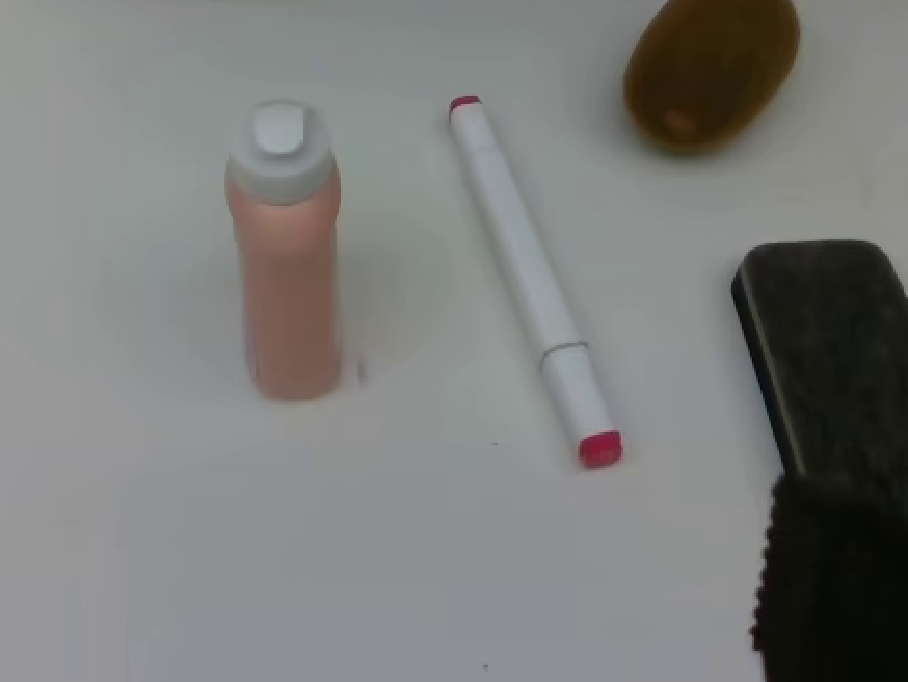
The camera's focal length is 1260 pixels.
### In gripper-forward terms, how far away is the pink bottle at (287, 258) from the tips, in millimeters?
231 mm

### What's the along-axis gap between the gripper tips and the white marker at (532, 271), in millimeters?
298 mm

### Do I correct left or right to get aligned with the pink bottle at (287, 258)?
left

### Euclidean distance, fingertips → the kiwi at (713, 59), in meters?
0.376 m

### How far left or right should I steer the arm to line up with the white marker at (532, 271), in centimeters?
right 7.2 cm

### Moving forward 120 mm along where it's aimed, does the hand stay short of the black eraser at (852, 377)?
yes

